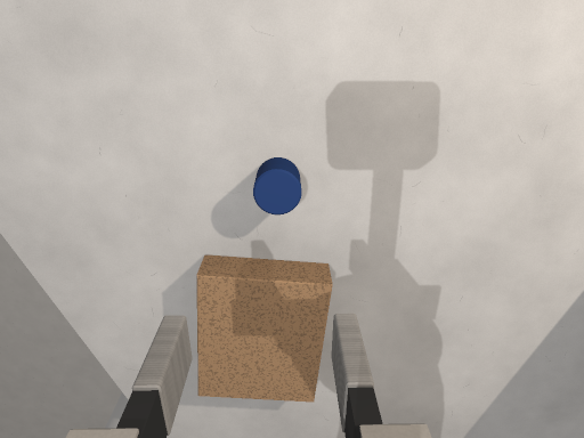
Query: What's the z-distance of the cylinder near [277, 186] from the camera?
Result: 22.3 cm.
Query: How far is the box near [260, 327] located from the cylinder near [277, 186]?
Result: 10.6 cm.
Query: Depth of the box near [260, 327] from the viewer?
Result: 26.6 cm.
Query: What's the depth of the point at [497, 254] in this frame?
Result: 27.8 cm.
